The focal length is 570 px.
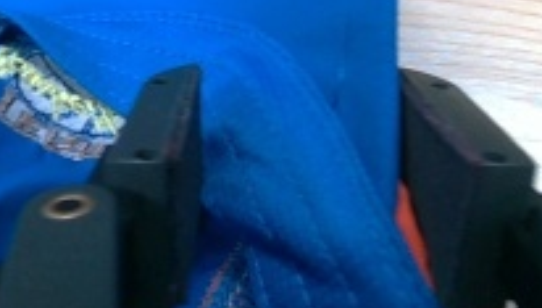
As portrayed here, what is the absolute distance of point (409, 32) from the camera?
14.9cm

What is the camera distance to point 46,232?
6.4 centimetres

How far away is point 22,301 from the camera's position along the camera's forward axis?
5.5cm

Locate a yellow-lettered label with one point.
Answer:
(48, 93)

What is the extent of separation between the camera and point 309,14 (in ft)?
0.421

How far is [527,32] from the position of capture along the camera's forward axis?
14.5 cm
